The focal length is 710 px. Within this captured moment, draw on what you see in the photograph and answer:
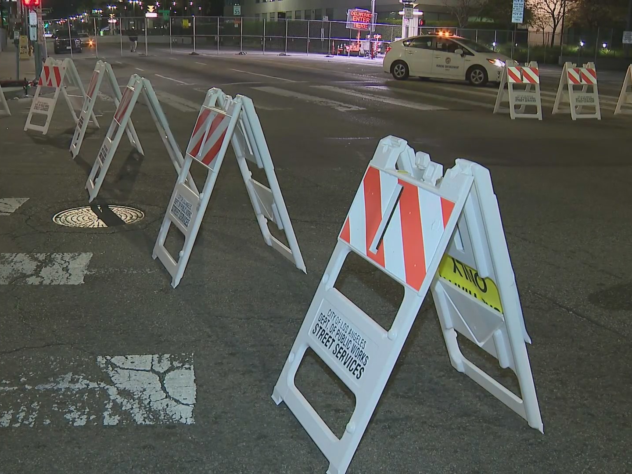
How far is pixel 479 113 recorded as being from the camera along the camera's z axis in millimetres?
15895

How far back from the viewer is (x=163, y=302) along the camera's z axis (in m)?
4.96

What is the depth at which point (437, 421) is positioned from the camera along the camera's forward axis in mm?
3537

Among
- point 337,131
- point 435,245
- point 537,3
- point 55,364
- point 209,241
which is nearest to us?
point 435,245

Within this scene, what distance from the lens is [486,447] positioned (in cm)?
333

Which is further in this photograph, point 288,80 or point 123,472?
point 288,80

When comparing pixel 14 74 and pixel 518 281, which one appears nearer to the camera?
pixel 518 281

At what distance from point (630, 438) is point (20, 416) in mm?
2970

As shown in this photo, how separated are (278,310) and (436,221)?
7.03ft

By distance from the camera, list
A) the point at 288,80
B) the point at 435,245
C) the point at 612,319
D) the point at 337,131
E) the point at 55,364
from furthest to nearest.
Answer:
the point at 288,80
the point at 337,131
the point at 612,319
the point at 55,364
the point at 435,245

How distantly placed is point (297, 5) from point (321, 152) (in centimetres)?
6420

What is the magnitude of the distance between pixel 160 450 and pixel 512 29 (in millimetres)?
51740

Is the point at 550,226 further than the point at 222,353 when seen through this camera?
Yes

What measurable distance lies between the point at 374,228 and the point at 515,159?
7726mm

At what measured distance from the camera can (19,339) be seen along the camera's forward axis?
4.34 metres

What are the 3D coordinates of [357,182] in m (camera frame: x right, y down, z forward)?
(0.52, -0.67, 8.76)

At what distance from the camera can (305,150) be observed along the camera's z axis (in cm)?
1086

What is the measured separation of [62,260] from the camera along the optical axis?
18.9 feet

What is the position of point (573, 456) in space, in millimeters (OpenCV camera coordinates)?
(1193, 1018, 3276)

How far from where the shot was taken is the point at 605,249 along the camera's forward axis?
627cm

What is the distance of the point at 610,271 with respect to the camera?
5705mm

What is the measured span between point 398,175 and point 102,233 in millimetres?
4030

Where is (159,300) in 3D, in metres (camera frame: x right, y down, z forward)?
(-1.09, 0.45, 4.99)
